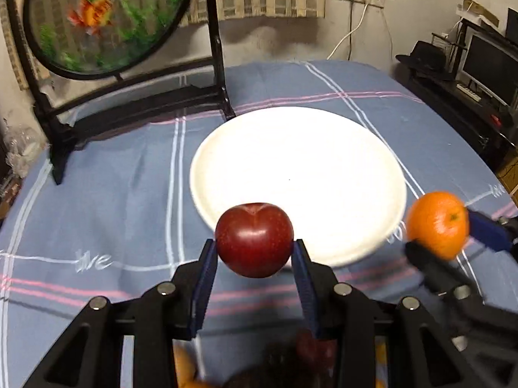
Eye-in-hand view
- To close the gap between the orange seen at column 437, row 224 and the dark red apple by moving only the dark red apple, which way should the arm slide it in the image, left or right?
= right
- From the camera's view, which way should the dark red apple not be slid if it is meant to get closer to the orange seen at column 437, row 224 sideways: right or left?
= left
